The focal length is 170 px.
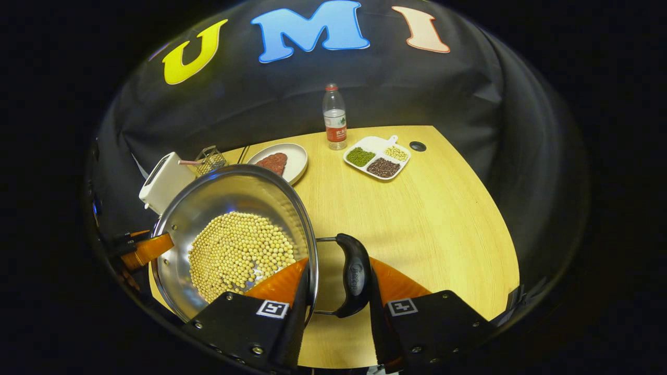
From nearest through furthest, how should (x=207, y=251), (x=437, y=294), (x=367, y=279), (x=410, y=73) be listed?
(x=437, y=294) → (x=367, y=279) → (x=207, y=251) → (x=410, y=73)

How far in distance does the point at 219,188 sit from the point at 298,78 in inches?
16.99

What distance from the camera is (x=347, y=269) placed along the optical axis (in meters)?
0.111

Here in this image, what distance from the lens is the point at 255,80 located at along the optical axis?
0.365 metres

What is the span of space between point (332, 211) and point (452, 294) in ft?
0.998

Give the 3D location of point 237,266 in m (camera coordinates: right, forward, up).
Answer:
(-0.125, 0.169, -0.111)

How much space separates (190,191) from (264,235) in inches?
5.83

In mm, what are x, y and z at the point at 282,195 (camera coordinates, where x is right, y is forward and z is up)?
(-55, 173, -4)

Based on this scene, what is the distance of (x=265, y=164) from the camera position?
436mm

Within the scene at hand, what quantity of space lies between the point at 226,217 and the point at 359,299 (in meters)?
0.230

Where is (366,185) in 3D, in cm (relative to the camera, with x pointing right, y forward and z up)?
(7.5, 38.6, 1.7)

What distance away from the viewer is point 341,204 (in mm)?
362

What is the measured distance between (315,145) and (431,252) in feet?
1.555

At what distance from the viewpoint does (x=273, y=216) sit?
0.667 feet

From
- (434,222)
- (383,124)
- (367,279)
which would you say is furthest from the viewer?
(383,124)

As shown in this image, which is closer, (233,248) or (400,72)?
(233,248)

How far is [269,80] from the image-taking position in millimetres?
379

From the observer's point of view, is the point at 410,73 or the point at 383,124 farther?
the point at 383,124

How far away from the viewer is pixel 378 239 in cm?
29.3

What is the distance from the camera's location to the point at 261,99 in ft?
1.432

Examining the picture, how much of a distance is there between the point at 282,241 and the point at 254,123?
0.527 metres

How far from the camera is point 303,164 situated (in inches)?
17.72
